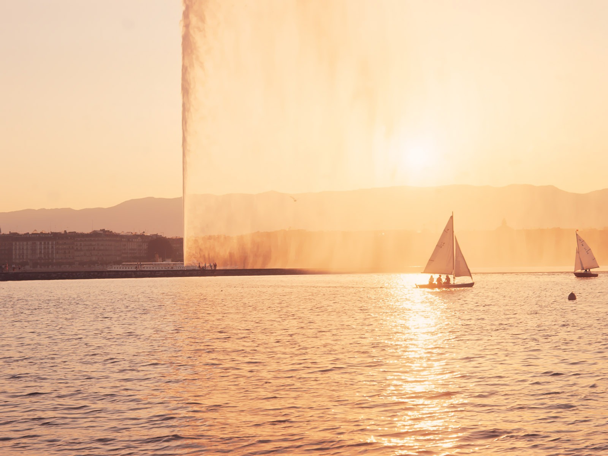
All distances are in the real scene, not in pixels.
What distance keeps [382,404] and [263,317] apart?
4335cm

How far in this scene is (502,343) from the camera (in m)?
43.9

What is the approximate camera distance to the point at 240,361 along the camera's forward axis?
36.4m

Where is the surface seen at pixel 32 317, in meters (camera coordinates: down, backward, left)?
(9.60, -70.38, 29.14)

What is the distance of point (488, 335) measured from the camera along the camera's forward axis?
49.5m

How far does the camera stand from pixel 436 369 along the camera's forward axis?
1297 inches

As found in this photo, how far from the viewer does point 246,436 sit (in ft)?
67.9

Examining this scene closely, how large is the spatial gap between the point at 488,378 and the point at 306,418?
36.5 feet

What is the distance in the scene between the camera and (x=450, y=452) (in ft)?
61.8

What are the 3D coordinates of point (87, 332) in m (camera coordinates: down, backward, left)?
(8.64, -54.28, 17.88)

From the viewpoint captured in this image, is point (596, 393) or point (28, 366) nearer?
point (596, 393)

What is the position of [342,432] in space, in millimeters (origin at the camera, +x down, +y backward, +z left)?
(6580, -21125, -1230)

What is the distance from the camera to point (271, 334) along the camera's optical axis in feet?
166

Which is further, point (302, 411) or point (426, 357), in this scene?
point (426, 357)

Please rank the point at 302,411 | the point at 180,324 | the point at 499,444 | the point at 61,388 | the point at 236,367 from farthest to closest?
the point at 180,324
the point at 236,367
the point at 61,388
the point at 302,411
the point at 499,444

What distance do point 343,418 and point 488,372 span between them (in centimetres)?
1156

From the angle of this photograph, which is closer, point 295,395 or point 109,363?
point 295,395

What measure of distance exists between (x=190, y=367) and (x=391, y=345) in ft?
47.9

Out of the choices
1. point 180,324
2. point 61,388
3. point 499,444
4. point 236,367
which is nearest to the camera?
point 499,444

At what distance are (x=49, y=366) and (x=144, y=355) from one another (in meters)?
5.80

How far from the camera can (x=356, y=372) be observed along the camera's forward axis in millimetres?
32031

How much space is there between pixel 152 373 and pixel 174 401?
6.88 meters

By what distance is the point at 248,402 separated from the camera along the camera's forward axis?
25438mm
